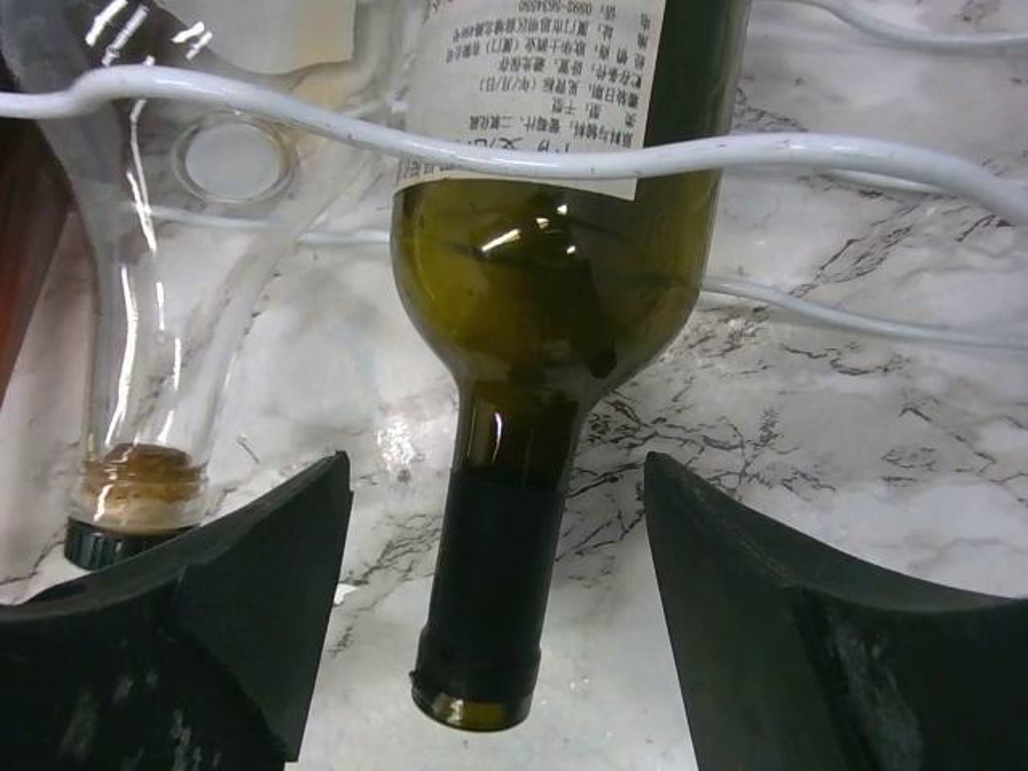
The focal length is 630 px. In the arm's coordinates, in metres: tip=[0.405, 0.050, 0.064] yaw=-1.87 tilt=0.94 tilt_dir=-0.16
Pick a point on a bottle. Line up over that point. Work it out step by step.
Bottle: at (543, 289)
Where the gripper would land: (494, 472)
Gap right in the image: about 0.016 m
Gap up in the image: about 0.039 m
Image right, in the arm's axes = (cos(yaw), sin(yaw)) = (cos(-1.87), sin(-1.87)) = (-0.295, -0.956)
Image up, in the arm's axes = (-sin(yaw), cos(yaw)) = (0.956, -0.295)
Move = gap right * image right + gap up * image up = 0.016 * (-0.295, -0.956) + 0.039 * (0.956, -0.295) = (0.033, -0.027) m
New position = tip + move = (0.405, 0.050) + (0.033, -0.027) = (0.438, 0.023) m
Length of the move = sqrt(0.033^2 + (-0.027)^2) = 0.043 m
Already lined up (within 0.02 m)? 0.043 >= 0.02, so no
